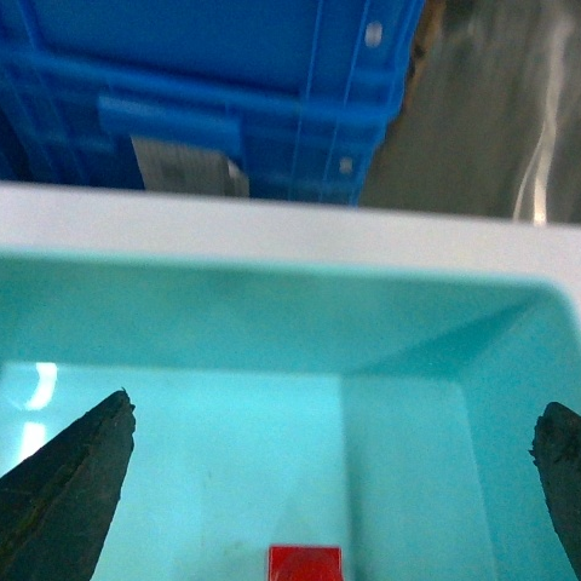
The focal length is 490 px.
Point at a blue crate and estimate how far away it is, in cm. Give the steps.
Pixel: (74, 109)
Opposite edges: (4, 109), (367, 169)
Span in pixels = sqrt((367 - 4)^2 + (169 - 109)^2) = 368 px
Real span: about 28.0 cm
Distance from the camera = focal length * real span / span in pixels = 490 * 28.0 / 368 = 37.3 cm
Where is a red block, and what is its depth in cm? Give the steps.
Pixel: (300, 562)
Opposite edges: (269, 563), (340, 563)
Span in pixels = 340 - 269 = 71 px
Real span: about 3.3 cm
Distance from the camera = focal length * real span / span in pixels = 490 * 3.3 / 71 = 22.8 cm
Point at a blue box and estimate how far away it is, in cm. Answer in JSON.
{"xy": [351, 408], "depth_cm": 27.9}
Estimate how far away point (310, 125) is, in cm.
34.6
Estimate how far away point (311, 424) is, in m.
0.274
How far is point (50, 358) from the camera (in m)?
0.266
